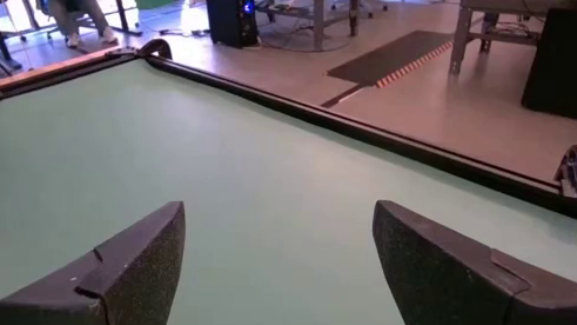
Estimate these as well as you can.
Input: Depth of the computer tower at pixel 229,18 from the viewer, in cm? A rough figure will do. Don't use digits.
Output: three hundred twenty centimetres
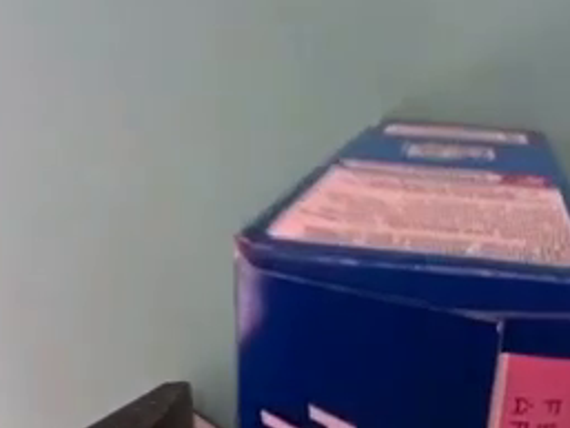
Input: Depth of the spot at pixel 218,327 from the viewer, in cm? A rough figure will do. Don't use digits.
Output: twenty-two centimetres
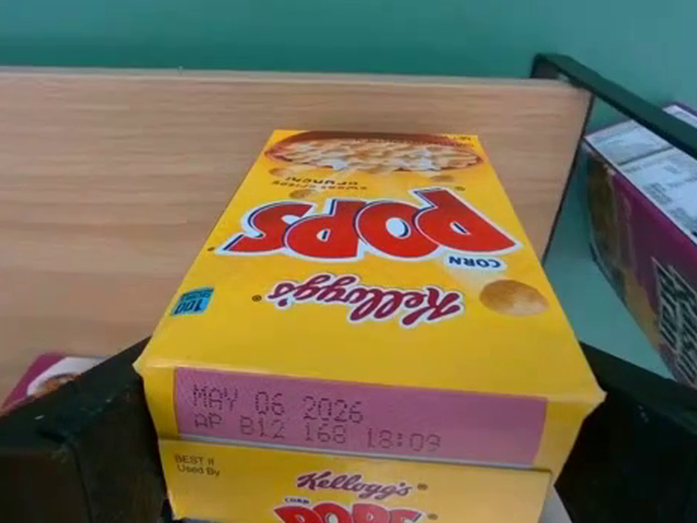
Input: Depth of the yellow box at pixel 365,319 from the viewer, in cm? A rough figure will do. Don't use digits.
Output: nine centimetres
